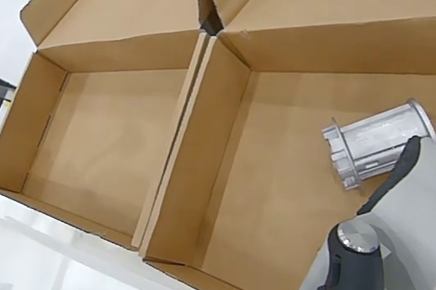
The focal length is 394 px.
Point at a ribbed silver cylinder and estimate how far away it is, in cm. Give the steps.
Position in the image: (377, 138)
Edges: (332, 162), (427, 115)
Apparent size = sqrt((427 - 332)^2 + (162 - 115)^2) = 106 px
Real size: about 6.7 cm
Depth = focal length * real size / apparent size = 394 * 6.7 / 106 = 24.9 cm
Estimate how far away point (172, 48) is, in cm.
43.9
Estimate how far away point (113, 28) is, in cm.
49.3
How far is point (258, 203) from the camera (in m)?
0.34
